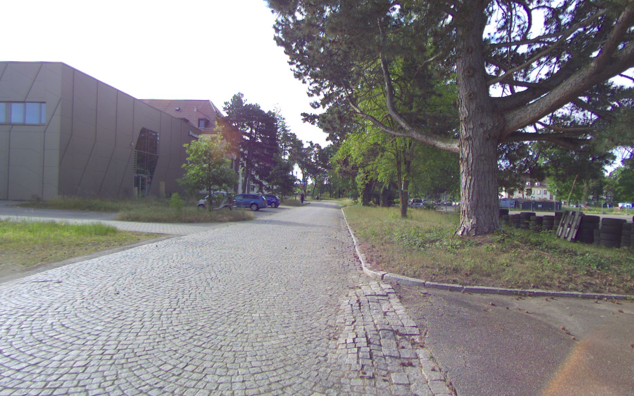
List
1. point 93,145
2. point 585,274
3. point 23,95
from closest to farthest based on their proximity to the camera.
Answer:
point 585,274
point 23,95
point 93,145

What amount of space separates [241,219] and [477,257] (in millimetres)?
13811

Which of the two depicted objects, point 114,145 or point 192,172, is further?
point 114,145

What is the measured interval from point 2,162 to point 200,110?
45.7 metres

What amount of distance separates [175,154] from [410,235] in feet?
133

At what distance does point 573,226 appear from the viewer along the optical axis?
14181mm

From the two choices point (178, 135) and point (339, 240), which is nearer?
point (339, 240)

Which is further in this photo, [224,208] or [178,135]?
[178,135]

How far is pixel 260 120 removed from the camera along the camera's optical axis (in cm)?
6148

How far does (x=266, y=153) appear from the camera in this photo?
63538mm

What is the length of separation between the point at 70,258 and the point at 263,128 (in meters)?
55.1

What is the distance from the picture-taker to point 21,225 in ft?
36.3

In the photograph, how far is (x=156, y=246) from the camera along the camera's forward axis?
9.08 metres

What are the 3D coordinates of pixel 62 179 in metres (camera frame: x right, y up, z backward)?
(-19.10, 1.32, -26.64)

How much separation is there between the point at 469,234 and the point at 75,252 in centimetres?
939

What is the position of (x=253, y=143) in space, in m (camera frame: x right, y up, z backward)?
(-10.55, 8.65, -59.69)

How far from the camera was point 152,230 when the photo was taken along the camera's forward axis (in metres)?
12.8

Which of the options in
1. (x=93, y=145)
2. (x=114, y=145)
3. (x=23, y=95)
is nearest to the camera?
(x=23, y=95)

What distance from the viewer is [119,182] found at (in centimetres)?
3360

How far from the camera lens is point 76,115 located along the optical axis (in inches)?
1092

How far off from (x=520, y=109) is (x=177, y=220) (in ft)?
47.1

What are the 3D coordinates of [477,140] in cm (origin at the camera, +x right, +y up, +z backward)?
(415, 144, -945)

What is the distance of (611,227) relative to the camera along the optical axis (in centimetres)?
1259
